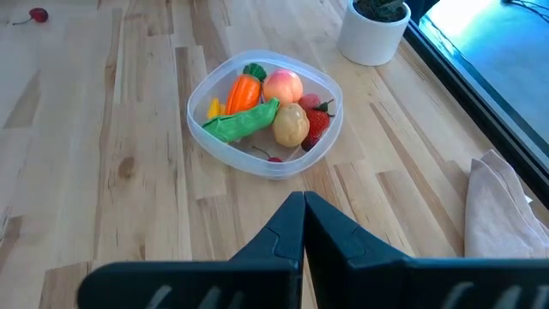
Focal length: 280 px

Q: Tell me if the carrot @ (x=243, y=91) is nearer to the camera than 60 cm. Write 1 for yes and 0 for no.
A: 1
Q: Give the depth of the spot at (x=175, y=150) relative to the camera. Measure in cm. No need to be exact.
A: Roughly 35 cm
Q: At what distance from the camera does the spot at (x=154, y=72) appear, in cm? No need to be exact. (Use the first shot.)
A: Roughly 42 cm
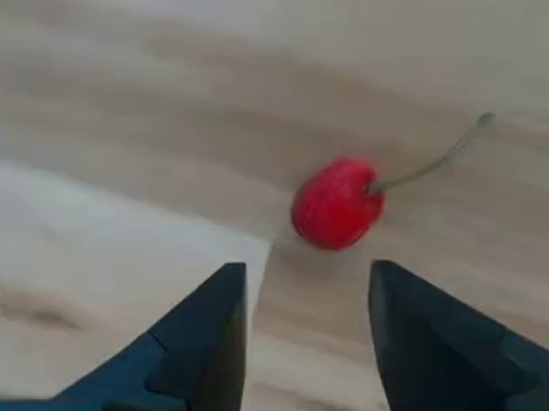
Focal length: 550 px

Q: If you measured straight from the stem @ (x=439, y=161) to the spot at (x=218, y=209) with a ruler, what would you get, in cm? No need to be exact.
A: Roughly 6 cm
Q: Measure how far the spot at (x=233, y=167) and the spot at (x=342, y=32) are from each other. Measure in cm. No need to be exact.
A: Roughly 5 cm
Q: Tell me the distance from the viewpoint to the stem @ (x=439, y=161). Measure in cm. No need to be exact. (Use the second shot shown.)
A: Roughly 14 cm
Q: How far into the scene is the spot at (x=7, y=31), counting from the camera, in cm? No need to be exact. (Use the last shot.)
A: Roughly 15 cm
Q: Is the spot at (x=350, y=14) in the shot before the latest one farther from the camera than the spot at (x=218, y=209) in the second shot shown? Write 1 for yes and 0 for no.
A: 1
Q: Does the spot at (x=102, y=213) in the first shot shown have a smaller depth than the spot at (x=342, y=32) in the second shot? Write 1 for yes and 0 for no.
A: 0
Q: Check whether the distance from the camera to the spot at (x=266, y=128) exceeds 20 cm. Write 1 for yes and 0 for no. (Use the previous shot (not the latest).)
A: 1
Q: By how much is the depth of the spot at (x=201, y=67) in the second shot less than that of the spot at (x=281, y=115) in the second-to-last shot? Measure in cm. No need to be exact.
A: 20 cm
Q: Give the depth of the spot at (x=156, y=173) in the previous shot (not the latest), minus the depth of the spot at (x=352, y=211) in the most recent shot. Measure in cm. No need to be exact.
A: 18 cm
